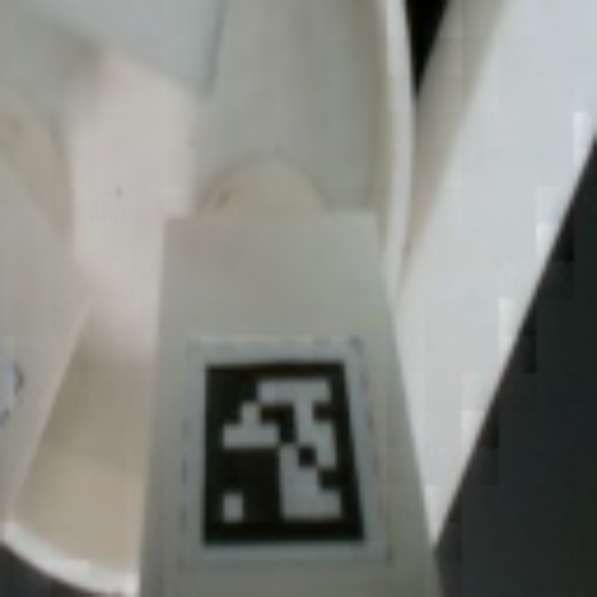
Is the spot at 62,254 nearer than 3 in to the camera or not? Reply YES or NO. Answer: NO
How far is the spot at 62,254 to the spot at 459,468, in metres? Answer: The distance is about 0.078 m.
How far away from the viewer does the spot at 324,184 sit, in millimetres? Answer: 149 mm.
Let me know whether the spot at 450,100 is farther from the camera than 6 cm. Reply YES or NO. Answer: YES
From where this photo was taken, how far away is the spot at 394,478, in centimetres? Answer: Estimated at 8.1 cm.
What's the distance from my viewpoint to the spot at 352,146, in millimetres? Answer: Roughly 147 mm.
